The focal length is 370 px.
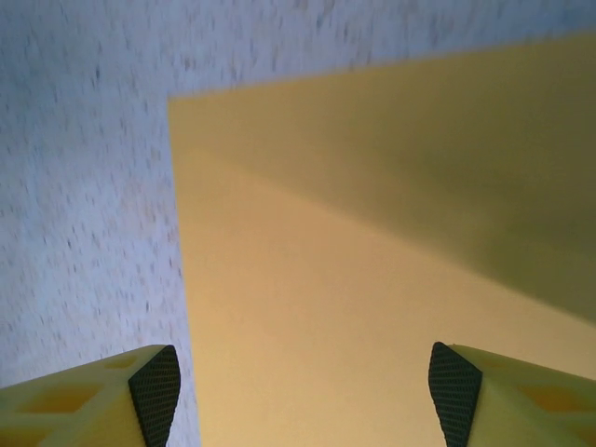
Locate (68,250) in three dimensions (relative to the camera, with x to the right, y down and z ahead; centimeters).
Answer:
(-14.5, 1.4, 22.6)

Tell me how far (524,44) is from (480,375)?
89mm

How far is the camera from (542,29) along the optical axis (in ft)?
0.321

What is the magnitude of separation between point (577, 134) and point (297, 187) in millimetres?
89

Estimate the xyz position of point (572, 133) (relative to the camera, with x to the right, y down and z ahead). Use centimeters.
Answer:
(7.5, -2.6, 9.9)

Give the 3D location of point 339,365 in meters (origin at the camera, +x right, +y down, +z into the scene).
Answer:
(0.016, 0.056, 0.147)

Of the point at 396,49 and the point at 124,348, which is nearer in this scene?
the point at 396,49

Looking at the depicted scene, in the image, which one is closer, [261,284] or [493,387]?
[493,387]

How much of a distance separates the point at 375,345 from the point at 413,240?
44 mm

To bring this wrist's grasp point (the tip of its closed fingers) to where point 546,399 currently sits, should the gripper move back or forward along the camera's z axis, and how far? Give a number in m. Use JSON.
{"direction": "back", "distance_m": 0.023}

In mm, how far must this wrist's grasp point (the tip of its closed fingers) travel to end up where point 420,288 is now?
54

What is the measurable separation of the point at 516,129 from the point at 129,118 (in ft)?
0.548

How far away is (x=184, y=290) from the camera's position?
18.3 centimetres

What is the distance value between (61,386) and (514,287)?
121mm

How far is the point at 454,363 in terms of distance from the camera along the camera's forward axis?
0.260 feet

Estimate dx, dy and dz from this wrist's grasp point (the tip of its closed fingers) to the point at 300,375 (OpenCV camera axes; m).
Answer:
(-0.001, 0.030, 0.065)

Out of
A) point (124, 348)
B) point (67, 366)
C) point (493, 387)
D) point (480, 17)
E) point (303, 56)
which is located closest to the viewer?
point (493, 387)

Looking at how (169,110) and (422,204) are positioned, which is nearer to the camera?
(422,204)

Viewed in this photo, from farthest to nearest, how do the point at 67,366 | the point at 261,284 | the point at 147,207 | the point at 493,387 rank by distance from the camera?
the point at 67,366 > the point at 147,207 > the point at 261,284 > the point at 493,387

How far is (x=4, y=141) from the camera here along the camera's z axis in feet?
0.788

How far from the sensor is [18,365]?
29.1 centimetres

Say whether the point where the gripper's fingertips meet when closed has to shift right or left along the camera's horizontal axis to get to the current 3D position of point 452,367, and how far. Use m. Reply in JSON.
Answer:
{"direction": "right", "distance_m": 0.033}

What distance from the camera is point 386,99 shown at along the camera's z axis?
4.74 inches

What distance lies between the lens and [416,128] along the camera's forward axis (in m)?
0.117

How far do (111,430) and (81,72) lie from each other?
7.58 inches

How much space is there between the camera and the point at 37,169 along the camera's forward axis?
0.747 ft

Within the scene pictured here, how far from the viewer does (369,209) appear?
0.130 meters
